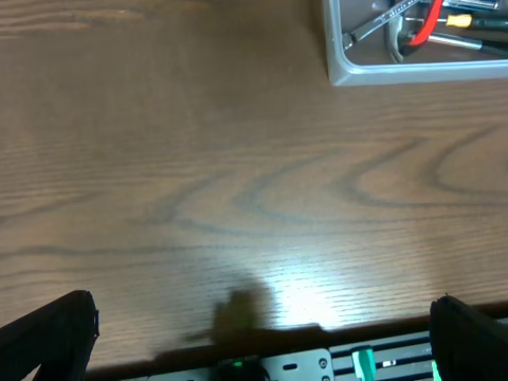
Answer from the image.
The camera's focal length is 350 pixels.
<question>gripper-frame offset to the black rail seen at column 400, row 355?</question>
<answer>0.147 m right, 0.245 m down and 0.180 m forward</answer>
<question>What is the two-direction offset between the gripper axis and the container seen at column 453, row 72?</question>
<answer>0.175 m right and 0.032 m up</answer>
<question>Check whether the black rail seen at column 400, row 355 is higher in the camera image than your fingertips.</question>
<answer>No</answer>
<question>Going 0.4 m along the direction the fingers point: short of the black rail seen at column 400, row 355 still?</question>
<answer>No</answer>
